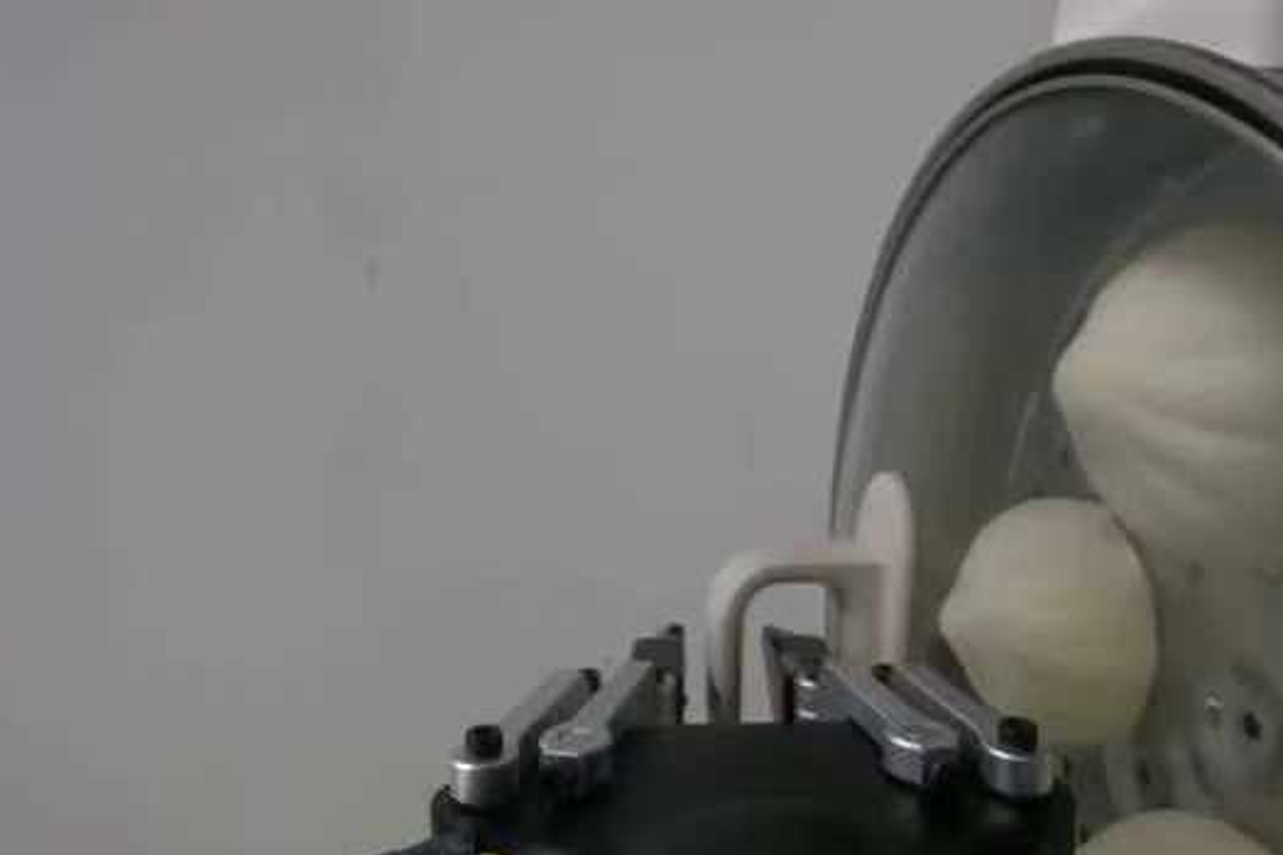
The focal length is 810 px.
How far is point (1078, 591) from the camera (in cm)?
23.1
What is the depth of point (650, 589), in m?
0.48
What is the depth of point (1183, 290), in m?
0.17
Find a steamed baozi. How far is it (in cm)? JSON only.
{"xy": [1049, 608], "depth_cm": 23.5}
